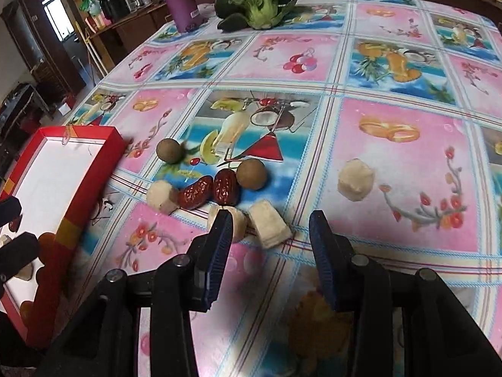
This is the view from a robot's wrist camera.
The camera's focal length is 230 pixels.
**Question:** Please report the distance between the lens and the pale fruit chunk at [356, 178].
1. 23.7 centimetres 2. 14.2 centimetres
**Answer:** 2

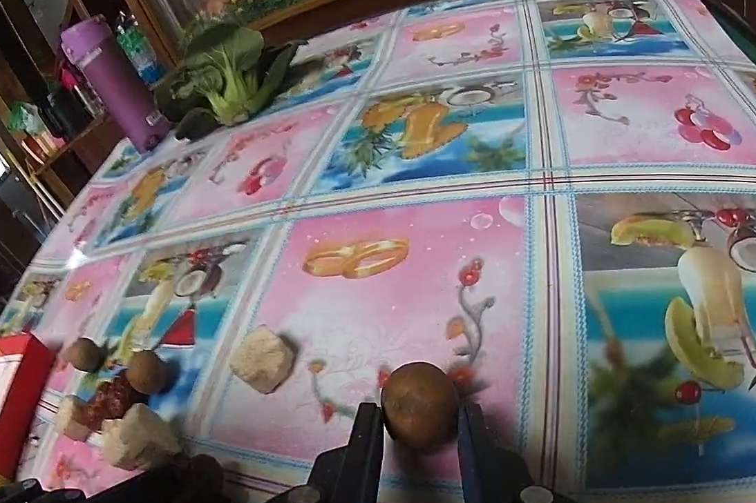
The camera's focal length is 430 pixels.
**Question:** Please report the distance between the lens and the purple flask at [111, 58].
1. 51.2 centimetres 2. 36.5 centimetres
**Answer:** 2

